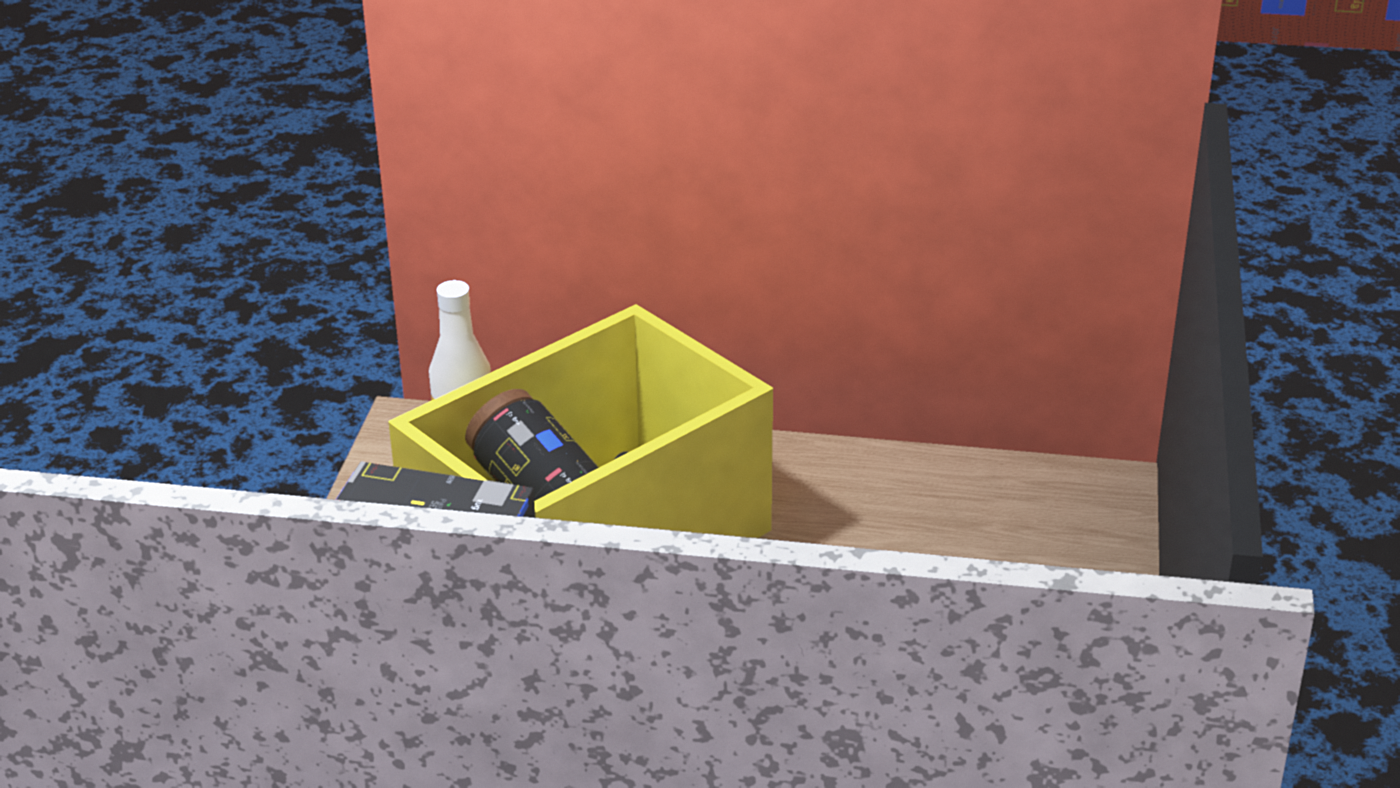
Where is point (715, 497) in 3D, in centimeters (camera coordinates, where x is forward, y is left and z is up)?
(208.7, -1.5, -9.8)

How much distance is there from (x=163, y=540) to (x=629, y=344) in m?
0.95

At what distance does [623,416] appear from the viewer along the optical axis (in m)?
2.24

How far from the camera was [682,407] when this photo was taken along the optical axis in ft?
7.17

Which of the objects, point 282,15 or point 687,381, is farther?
point 282,15

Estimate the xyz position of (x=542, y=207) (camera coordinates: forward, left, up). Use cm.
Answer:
(234.5, 16.8, 19.9)

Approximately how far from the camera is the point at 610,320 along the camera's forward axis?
7.137ft

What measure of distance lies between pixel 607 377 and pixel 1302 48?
304.2cm

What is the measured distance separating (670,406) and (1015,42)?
493 mm

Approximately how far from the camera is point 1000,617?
1.22 metres

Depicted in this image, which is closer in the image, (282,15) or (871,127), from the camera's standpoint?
(871,127)

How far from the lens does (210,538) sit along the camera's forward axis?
1.28 meters

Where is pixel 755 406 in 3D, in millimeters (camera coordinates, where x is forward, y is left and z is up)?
(2069, -52, -12)

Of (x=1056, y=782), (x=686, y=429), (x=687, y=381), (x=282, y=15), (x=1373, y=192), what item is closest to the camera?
(x=1056, y=782)

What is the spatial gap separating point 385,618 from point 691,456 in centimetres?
76.4

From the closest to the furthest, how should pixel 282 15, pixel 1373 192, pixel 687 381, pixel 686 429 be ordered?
pixel 686 429 → pixel 687 381 → pixel 1373 192 → pixel 282 15

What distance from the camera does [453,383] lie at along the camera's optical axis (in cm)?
213.8

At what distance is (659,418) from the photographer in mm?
2225

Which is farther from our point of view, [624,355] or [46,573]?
[624,355]

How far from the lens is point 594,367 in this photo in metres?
2.18

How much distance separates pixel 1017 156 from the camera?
2.22 m

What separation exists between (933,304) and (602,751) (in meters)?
1.10

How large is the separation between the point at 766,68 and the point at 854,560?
106.9 centimetres
